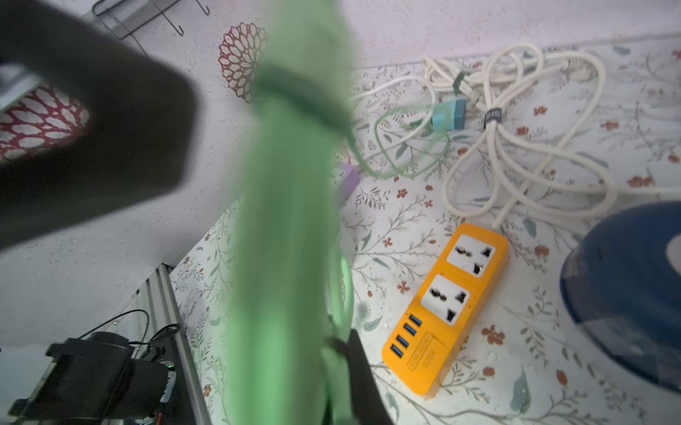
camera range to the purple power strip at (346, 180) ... 40.2 centimeters.
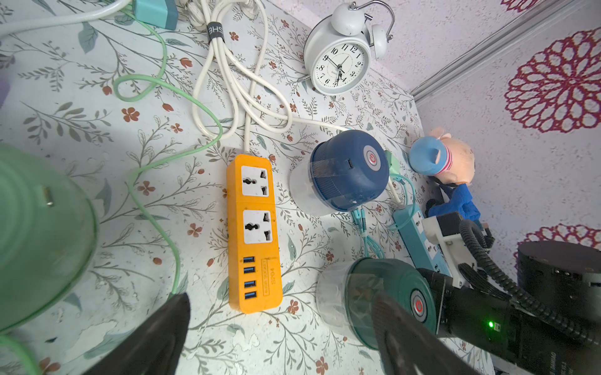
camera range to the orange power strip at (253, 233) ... 22.2 centimeters.
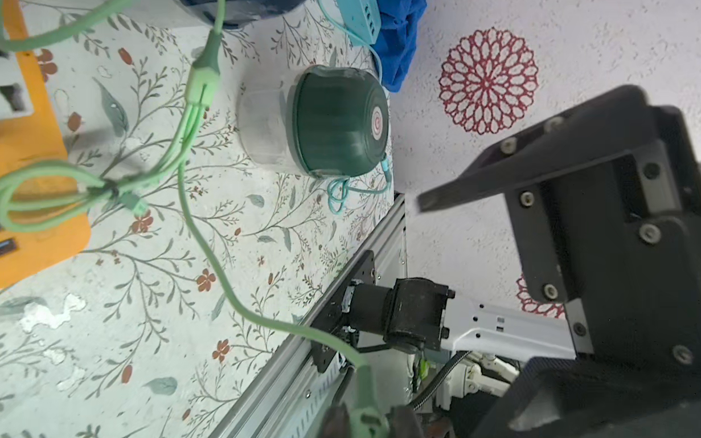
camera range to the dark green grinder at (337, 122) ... 28.3 centimeters.
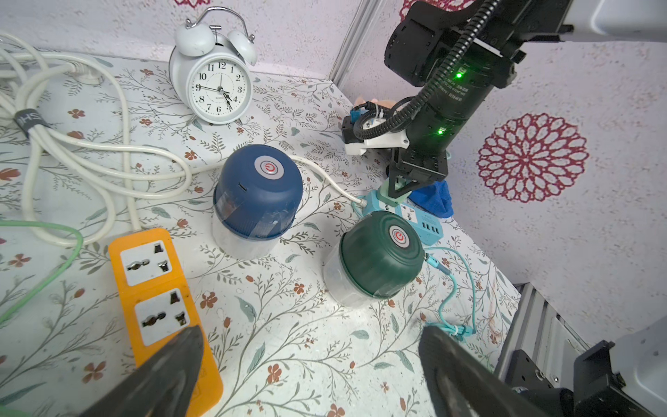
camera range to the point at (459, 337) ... 34.9 centimeters.
